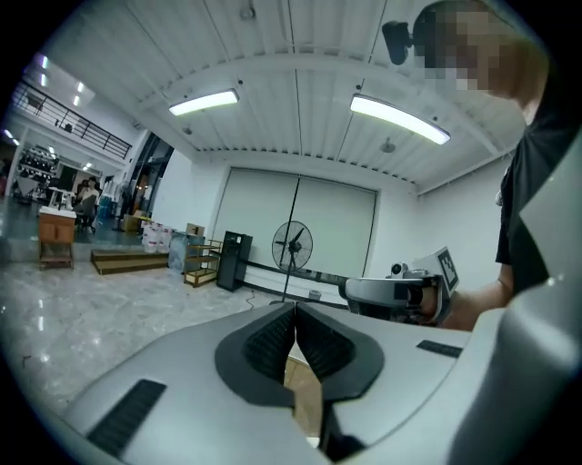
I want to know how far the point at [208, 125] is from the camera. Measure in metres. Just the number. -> 2.03
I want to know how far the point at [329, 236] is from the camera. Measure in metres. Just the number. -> 2.84
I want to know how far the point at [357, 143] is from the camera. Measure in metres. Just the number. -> 1.96
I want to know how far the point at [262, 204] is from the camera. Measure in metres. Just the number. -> 3.02
